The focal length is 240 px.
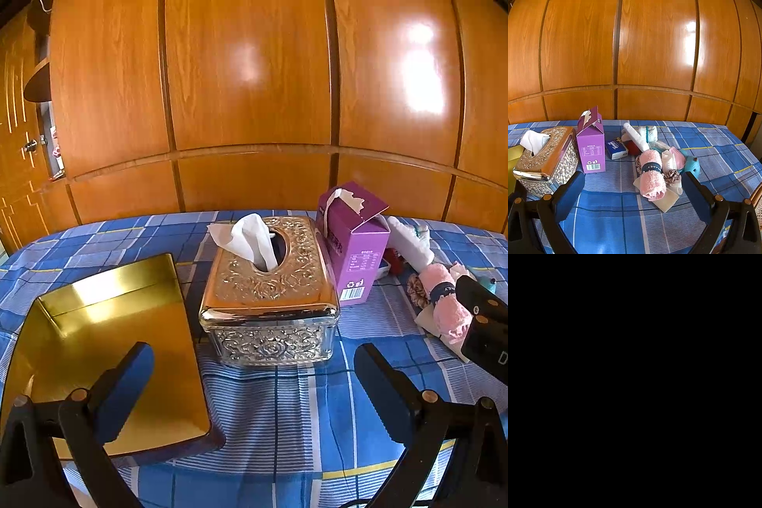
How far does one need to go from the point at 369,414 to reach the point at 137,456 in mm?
216

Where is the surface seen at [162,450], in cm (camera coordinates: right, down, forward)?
(-7.0, 14.7, 12.7)

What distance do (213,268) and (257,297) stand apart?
0.215 ft

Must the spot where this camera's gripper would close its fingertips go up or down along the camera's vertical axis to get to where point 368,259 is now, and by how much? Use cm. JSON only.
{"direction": "up", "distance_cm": 4.0}

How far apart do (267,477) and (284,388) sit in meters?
0.10

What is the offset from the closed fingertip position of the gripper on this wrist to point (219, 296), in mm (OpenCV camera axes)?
(-29, -8, 75)

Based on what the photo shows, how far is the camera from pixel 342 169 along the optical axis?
1.765 ft

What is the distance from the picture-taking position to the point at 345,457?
0.476ft

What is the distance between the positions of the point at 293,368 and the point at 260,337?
0.08 meters

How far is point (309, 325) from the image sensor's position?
0.607 ft

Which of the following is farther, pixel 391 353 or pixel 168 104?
pixel 168 104

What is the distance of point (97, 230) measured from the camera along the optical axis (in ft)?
1.90

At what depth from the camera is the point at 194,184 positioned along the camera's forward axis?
57.9 centimetres

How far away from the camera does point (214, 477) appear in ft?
0.46

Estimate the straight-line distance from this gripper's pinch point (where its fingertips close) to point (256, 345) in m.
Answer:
0.08

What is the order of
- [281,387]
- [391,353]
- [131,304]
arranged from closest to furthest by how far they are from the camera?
[281,387]
[391,353]
[131,304]

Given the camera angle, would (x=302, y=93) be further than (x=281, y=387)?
Yes

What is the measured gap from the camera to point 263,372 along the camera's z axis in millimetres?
235

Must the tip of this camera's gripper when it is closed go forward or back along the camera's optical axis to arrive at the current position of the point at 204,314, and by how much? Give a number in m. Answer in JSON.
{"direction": "forward", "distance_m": 0.068}

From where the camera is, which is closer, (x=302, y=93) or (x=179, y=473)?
(x=179, y=473)

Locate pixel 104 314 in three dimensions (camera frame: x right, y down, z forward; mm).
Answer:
(-236, 91, 316)

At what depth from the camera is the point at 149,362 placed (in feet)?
0.32

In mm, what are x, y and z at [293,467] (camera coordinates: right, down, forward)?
(35, 180, 143)

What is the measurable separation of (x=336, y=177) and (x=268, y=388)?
0.51 meters

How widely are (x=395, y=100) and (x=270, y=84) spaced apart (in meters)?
0.30

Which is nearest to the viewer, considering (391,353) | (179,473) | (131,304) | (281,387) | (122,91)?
(179,473)

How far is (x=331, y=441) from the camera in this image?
16.1 centimetres
